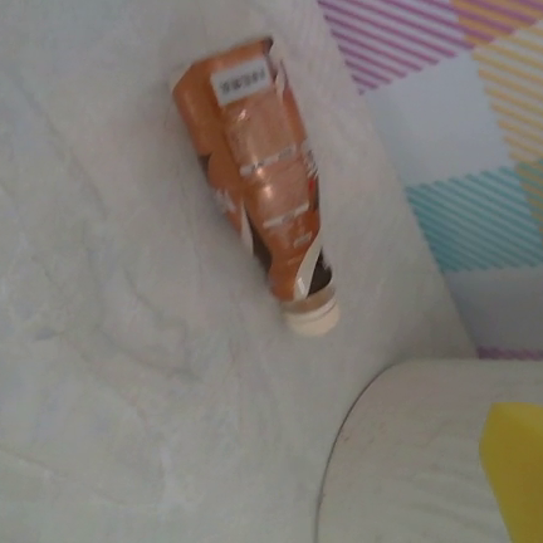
Robot self-check: advance 90 millimetres in gripper direction; still short of the orange-brown plastic bottle? -> Yes.
Please report the left/right offset of the orange-brown plastic bottle from the gripper. In mm, please. Use signs: + is right. -> 15
